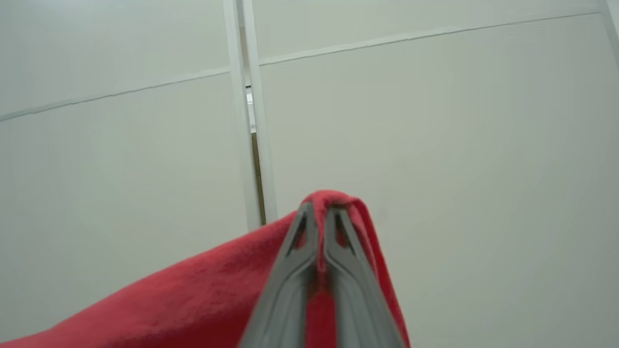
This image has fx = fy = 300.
<question>how far away is point x=584, y=179 from the camera in this shot
Tell me briefly.</question>
<answer>Roughly 735 millimetres from the viewpoint.</answer>
<question>Need depth of point x=568, y=79 from the camera. Tell me briefly.</question>
<answer>780 millimetres.</answer>
<question>Quick one: point x=579, y=268 or point x=146, y=28, which is farther out from the camera? Answer in a sentence.</question>
<answer>My answer is point x=146, y=28.</answer>
<question>So how far away from us is point x=96, y=105 in this picture? Answer in a sentence.</question>
<answer>It's roughly 860 millimetres from the lens.</answer>
<question>please estimate depth for point x=446, y=19
Tell me briefly.</question>
<answer>About 830 millimetres from the camera.</answer>
<question>the depth at point x=455, y=205? Tell me briefly.</question>
<answer>Maybe 753 millimetres.</answer>
